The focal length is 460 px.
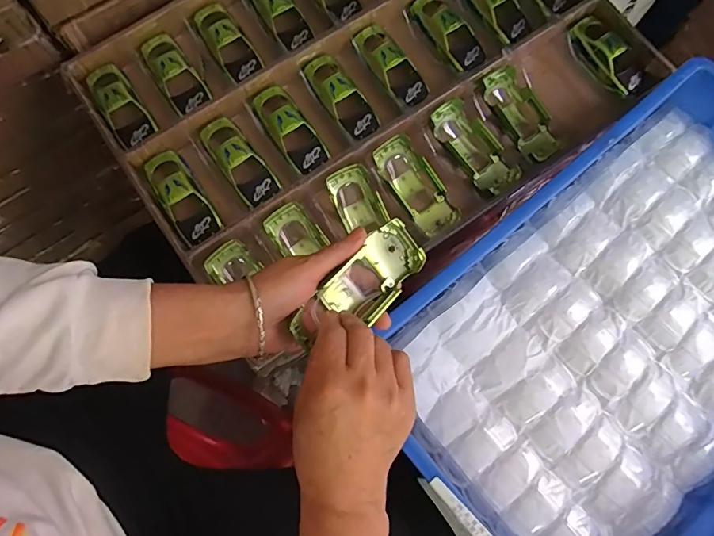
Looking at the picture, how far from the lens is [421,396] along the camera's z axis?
18.53 inches

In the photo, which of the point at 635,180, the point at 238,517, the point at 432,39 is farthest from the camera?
the point at 432,39

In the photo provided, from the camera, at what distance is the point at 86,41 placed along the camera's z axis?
0.584 metres

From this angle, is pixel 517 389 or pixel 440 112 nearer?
pixel 517 389

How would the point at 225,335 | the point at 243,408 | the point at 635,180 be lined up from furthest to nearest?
1. the point at 243,408
2. the point at 635,180
3. the point at 225,335

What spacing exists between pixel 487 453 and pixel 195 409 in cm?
91.8

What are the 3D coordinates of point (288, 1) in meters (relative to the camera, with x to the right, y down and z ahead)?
(-0.091, -0.353, 0.608)

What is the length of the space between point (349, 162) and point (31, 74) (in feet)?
1.369

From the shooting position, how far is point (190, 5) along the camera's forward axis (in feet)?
1.970

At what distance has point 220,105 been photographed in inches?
22.29

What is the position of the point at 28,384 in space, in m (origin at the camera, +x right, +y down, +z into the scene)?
(-0.217, 0.077, 0.303)

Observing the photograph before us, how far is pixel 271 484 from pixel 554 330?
334mm

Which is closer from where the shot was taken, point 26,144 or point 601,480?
point 601,480

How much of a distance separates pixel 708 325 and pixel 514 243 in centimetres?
22.8

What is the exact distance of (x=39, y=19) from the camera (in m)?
0.540

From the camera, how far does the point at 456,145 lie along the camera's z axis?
0.595 meters

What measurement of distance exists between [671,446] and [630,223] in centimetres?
24.4

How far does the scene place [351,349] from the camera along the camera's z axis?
1.000ft

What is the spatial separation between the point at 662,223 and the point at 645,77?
22.1 cm

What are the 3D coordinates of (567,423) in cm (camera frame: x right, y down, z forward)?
(21.6, 15.9, 47.0)

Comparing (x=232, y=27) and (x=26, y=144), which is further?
(x=26, y=144)

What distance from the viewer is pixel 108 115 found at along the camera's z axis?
565 mm

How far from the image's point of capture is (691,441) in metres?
0.478
